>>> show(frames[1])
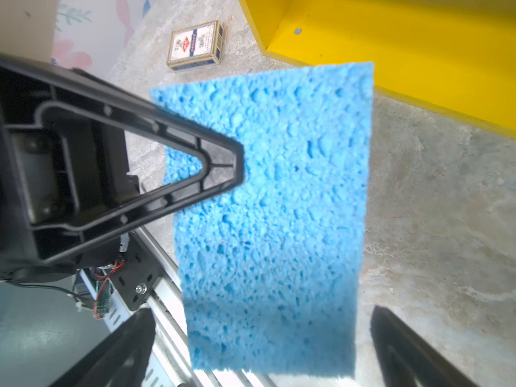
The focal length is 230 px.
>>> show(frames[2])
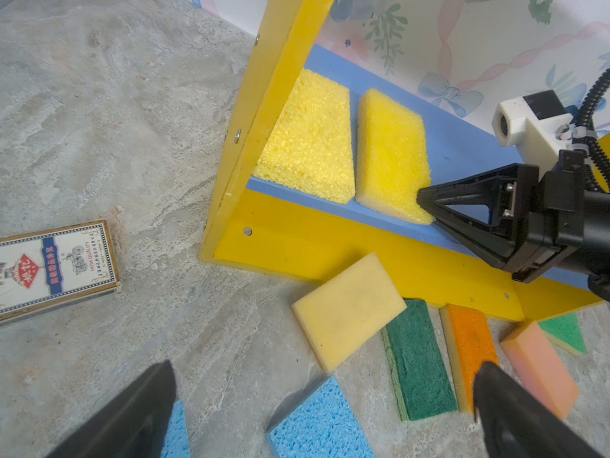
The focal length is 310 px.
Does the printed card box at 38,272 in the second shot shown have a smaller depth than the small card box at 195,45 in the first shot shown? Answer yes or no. Yes
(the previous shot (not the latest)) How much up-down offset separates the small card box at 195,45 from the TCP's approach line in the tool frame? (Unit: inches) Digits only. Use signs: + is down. -4.6
